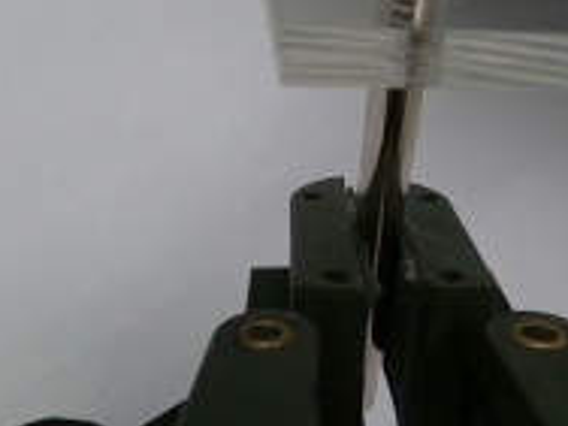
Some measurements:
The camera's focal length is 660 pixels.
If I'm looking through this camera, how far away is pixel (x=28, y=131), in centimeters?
About 18.6 centimeters.
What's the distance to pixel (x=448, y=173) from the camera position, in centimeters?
About 19.0 centimeters.
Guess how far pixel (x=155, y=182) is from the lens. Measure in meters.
About 0.181 meters.
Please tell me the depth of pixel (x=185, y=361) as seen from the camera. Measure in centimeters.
About 15.3 centimeters.
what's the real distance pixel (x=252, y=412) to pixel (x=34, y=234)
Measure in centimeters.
About 12.4 centimeters.
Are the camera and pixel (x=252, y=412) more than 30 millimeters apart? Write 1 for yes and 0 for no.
1
